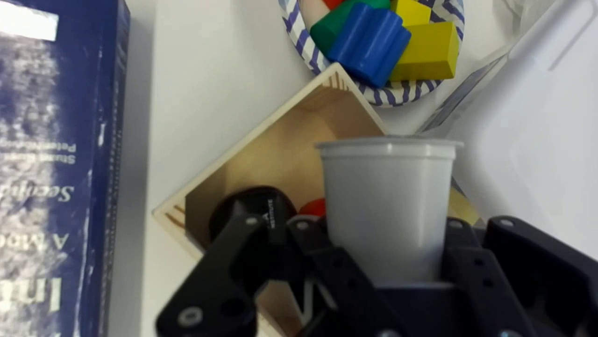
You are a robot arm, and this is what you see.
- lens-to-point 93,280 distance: 16.7 cm
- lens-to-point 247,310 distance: 9.1 cm
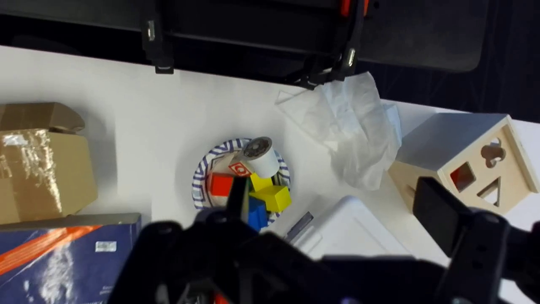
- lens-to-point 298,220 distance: 54.3 cm
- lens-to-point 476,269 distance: 8.3 cm
